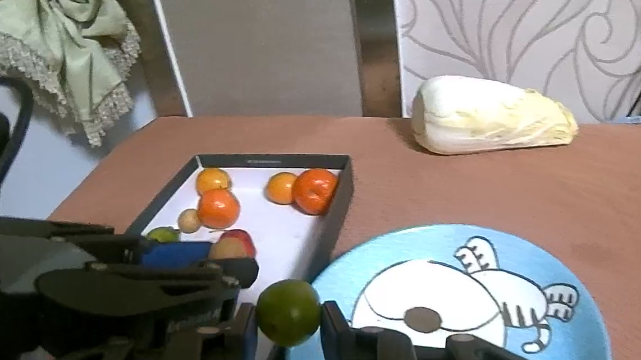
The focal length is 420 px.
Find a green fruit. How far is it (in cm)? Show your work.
Location: (286, 305)
Opposite edges: (288, 280), (288, 347)
Apparent size = 347 - 280 = 67 px
Physical size ≈ 2.4 cm
Distance = focal length × physical size / apparent size = 420 × 2.4 / 67 = 15.0 cm
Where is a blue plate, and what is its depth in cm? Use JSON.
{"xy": [430, 282], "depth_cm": 28.9}
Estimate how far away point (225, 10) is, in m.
0.53
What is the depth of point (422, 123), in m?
0.42
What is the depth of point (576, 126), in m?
0.39
